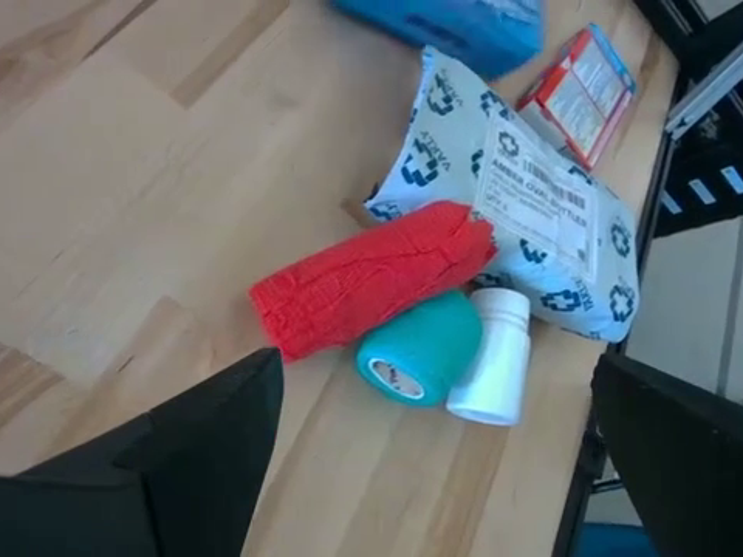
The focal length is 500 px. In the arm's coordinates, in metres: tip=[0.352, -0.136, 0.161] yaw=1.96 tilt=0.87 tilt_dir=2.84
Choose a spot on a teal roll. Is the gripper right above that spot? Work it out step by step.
Teal roll: pixel (417, 353)
Where the gripper would land: (217, 401)
Error right in the image ≈ 0.076 m
Error up in the image ≈ 0.022 m
Image right, in the arm's axes = (cos(yaw), sin(yaw)) = (cos(1.96), sin(1.96)) = (-0.379, 0.925)
Image up, in the arm's axes = (-sin(yaw), cos(yaw)) = (-0.925, -0.379)
Move = error right · image right + error up · image up = 0.076 · (-0.379, 0.925) + 0.022 · (-0.925, -0.379) = (-0.049, 0.062) m
Goal = tip + move = (0.352, -0.136) + (-0.049, 0.062) = (0.303, -0.074) m
Distance to move = √((-0.049)² + 0.062²) = 0.079 m
Lined up (within 0.02 m)? 0.079 ≥ 0.02, so no
